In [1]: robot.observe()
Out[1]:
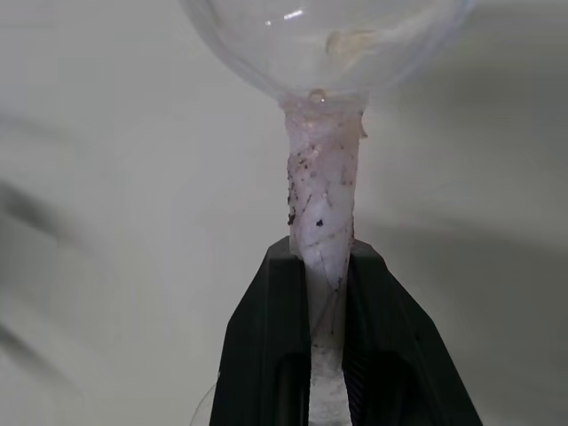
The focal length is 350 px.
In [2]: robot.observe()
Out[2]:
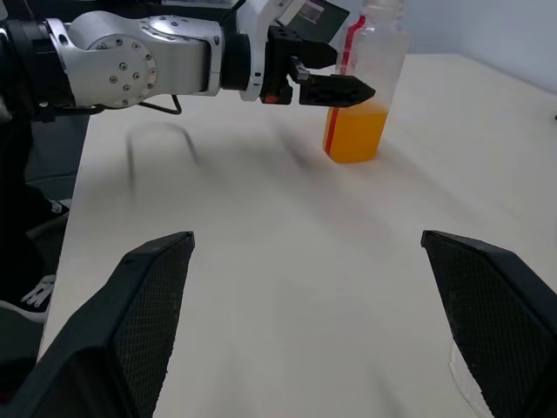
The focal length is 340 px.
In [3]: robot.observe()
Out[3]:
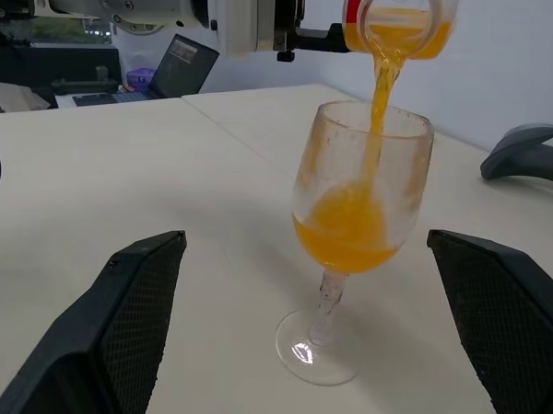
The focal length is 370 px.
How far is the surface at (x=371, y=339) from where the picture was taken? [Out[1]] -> 61 millimeters
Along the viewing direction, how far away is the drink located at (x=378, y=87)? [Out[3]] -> 181 millimeters
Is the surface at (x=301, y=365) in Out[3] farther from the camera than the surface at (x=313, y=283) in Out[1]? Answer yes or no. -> yes
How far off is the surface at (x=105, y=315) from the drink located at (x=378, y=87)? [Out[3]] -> 164 millimeters
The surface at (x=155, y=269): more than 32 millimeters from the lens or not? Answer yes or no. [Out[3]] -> yes
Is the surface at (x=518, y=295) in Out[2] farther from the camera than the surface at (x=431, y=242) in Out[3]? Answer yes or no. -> no
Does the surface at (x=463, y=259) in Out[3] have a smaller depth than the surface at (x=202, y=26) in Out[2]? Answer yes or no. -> yes
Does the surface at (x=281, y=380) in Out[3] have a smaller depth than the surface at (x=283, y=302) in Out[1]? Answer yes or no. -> no
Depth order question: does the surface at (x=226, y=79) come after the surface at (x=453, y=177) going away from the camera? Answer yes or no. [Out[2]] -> no
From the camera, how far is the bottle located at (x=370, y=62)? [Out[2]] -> 317 millimeters
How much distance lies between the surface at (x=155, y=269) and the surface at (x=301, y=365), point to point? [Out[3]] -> 202 millimeters
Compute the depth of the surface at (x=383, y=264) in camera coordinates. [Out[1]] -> 77 millimeters
